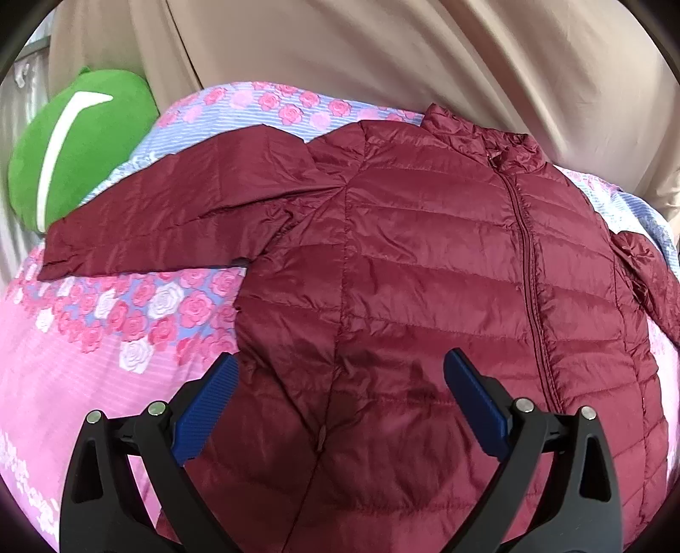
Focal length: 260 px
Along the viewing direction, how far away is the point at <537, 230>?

about 0.212 meters

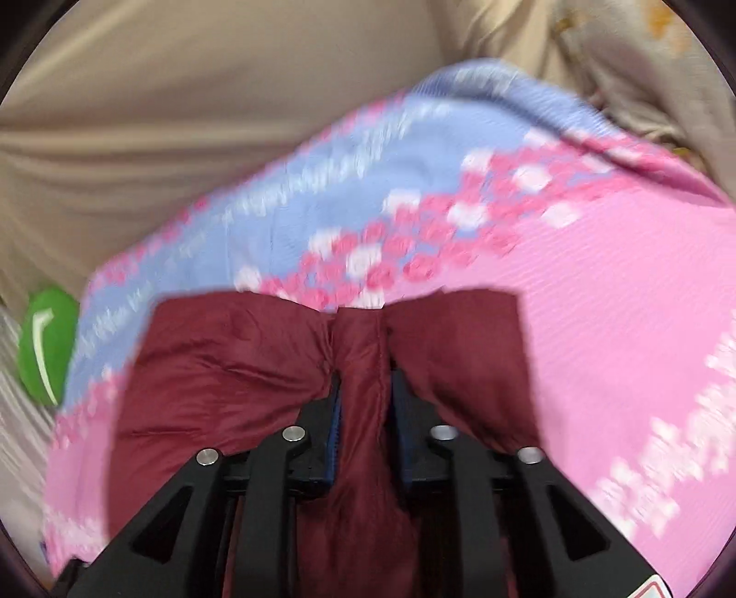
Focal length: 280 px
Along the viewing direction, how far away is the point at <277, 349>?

about 0.150 meters

